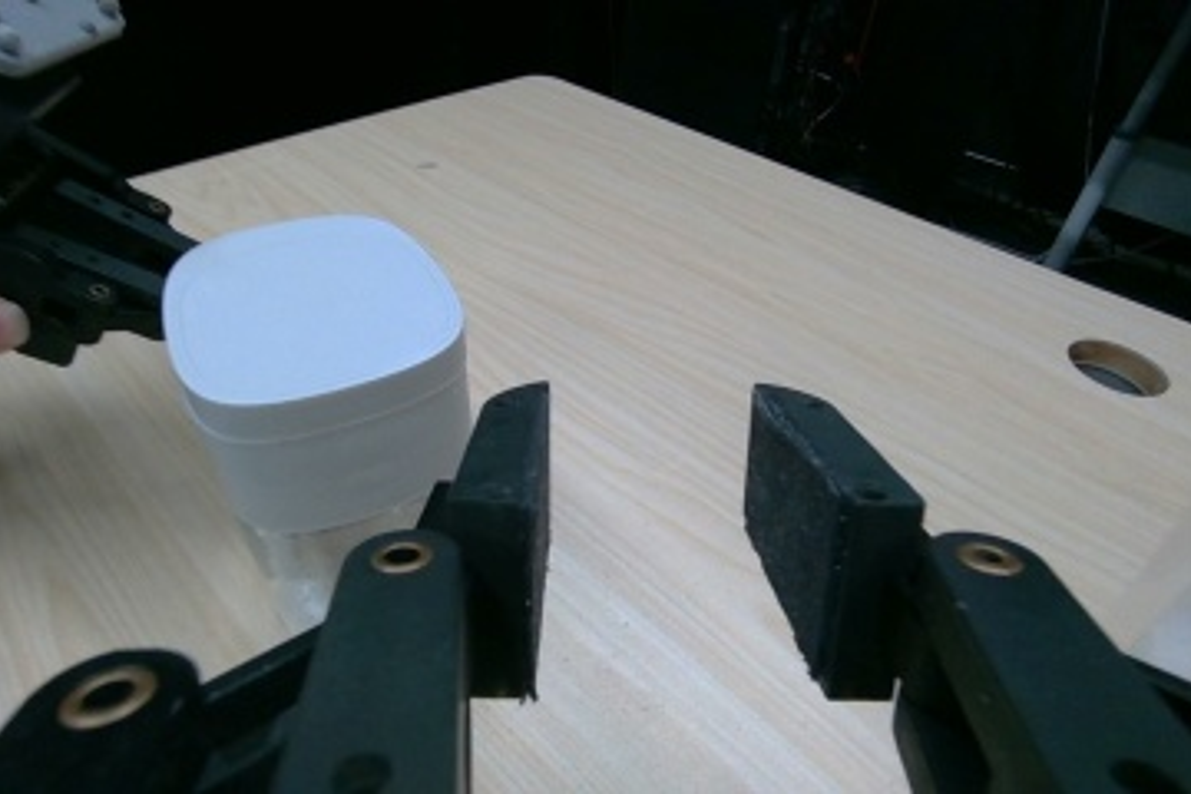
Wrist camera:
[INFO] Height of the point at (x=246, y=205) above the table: 0.0 cm
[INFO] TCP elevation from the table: 15.0 cm
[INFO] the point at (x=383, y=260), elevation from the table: 11.4 cm
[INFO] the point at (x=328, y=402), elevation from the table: 11.0 cm
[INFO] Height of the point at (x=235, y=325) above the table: 11.3 cm
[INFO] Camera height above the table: 22.9 cm
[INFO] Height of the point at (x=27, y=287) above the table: 10.2 cm
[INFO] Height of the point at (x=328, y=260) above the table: 11.4 cm
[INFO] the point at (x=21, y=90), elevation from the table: 15.4 cm
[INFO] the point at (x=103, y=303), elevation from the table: 9.6 cm
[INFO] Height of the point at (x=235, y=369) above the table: 11.3 cm
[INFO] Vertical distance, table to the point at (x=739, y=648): 0.0 cm
